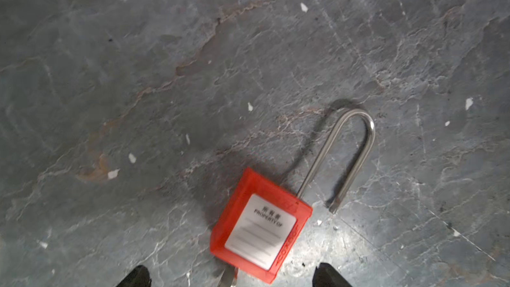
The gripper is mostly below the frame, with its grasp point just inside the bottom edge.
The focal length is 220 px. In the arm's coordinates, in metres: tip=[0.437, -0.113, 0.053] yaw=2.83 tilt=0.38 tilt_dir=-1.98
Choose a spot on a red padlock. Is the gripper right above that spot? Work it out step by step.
Red padlock: pixel (257, 229)
Going straight down, the gripper lands at: (229, 257)
Offset right in the image: about 0.015 m
Offset up in the image: about 0.014 m
Image right, in the arm's axes = (cos(yaw), sin(yaw)) = (cos(2.83), sin(2.83)) = (-0.952, 0.307)
Image up, in the arm's axes = (-sin(yaw), cos(yaw)) = (-0.307, -0.952)
Move = offset right * image right + offset up * image up = 0.015 * (-0.952, 0.307) + 0.014 * (-0.307, -0.952) = (-0.019, -0.009) m
Goal = tip + move = (0.437, -0.113) + (-0.019, -0.009) = (0.418, -0.122) m
Length of the move = sqrt((-0.019)^2 + (-0.009)^2) = 0.021 m
Lined up (within 0.02 m)? 0.021 >= 0.02, so no
